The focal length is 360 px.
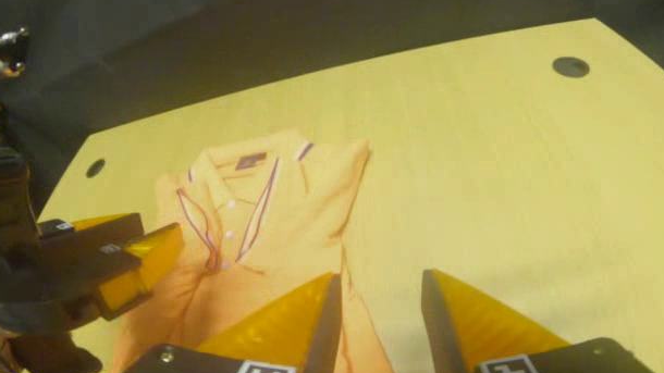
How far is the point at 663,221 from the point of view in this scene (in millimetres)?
206

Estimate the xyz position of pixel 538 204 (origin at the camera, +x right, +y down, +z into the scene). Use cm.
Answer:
(18.4, 2.6, 27.8)

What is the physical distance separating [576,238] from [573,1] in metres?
0.511

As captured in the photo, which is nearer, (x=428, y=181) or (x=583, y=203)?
(x=583, y=203)

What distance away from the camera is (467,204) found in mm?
309

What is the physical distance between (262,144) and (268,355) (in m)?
0.397

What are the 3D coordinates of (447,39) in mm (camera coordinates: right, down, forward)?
(195, -279, 518)

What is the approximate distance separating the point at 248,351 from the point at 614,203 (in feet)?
1.038

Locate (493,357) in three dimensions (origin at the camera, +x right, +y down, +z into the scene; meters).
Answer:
(0.044, 0.060, 0.083)

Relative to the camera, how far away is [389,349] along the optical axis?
24.3cm

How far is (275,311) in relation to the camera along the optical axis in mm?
127

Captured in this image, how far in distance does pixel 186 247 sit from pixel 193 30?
0.416 metres

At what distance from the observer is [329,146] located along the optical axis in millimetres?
424

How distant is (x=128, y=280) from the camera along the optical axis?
0.202m

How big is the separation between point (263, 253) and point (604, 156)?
0.359 metres

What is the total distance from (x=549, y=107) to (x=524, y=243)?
0.690ft

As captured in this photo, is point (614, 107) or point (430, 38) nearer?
point (614, 107)

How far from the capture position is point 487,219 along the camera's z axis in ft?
0.953

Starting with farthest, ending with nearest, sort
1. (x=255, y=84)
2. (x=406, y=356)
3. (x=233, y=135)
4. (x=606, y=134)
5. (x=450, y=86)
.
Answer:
(x=255, y=84), (x=233, y=135), (x=450, y=86), (x=606, y=134), (x=406, y=356)

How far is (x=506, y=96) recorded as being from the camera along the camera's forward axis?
15.32 inches

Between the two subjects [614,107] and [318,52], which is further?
[318,52]

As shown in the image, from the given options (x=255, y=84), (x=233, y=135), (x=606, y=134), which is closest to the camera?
(x=606, y=134)

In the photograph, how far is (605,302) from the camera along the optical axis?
0.195m
